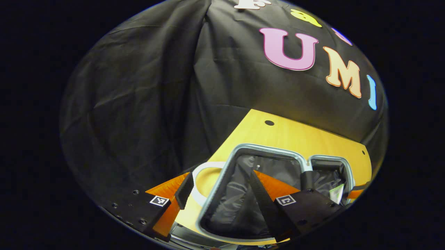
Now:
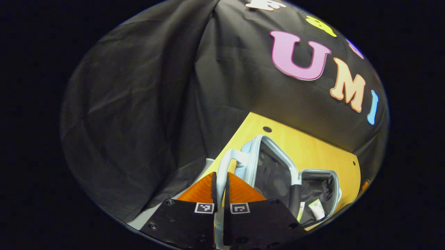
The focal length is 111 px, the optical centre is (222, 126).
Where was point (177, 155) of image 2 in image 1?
[181, 155]
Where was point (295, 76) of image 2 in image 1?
[289, 67]
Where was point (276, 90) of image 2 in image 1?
[273, 83]
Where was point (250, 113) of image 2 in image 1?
[251, 110]
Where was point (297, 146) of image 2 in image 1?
[301, 137]
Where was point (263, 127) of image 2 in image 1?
[265, 121]
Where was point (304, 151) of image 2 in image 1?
[309, 142]
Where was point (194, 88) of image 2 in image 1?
[195, 89]
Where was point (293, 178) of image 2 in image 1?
[303, 166]
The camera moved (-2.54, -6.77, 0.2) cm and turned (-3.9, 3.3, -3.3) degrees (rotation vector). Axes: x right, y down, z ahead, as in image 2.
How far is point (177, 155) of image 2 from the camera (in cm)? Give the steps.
In image 1: (181, 155)
Lens distortion: too large to triangulate
Depth ~ 71.9 cm
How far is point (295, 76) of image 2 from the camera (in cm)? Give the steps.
In image 1: (289, 67)
Lens distortion: too large to triangulate
Depth ~ 43.1 cm
